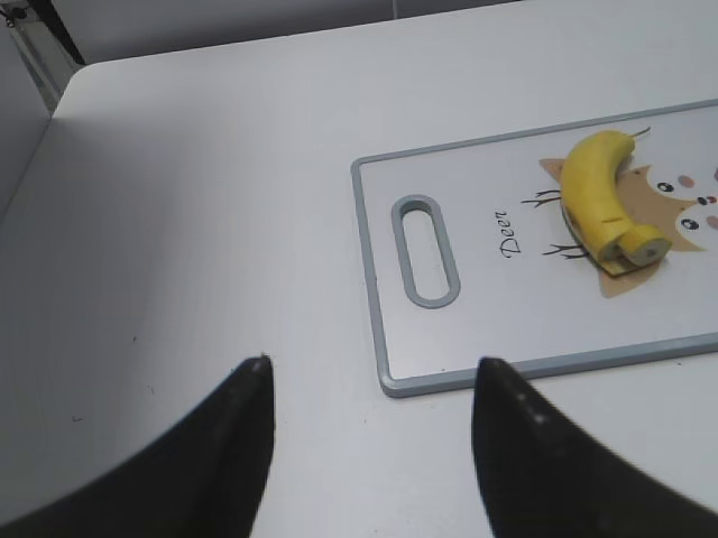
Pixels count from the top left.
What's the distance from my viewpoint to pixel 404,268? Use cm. Roughly 40.8 cm.
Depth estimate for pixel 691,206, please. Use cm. Roughly 41.2 cm.
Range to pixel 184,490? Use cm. Roughly 7.1 cm.
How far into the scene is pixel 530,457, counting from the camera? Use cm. Roughly 8.4 cm.
